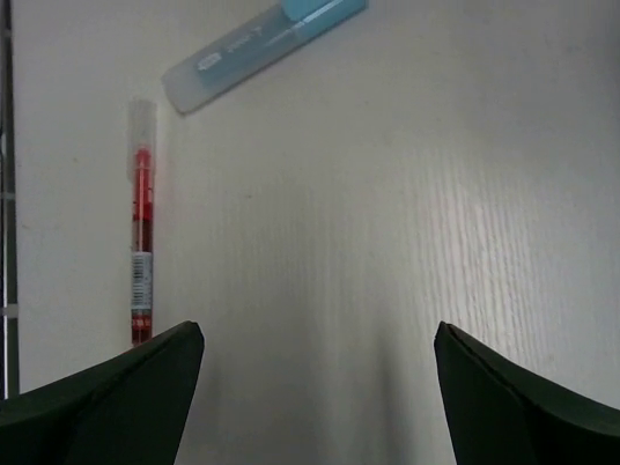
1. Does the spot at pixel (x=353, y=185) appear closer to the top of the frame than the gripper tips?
yes
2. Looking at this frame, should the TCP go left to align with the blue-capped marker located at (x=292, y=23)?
yes
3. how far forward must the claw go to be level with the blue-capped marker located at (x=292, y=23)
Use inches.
6.5 inches
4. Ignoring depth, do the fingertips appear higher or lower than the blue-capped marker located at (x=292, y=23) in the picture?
lower
